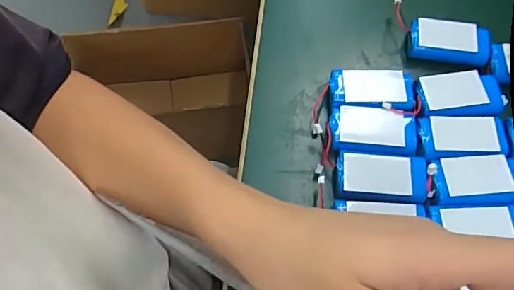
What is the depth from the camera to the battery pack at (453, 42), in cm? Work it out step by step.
Edge pixels: (406, 36), (490, 46)
Actual size across the line of sight ≈ 7.4 cm
Size in pixels = √((490 - 406)² + (46 - 36)²) = 85 px
Focal length ≈ 460 px
Distance from the camera = focal length × actual size / size in pixels = 460 × 7.4 / 85 = 40.0 cm
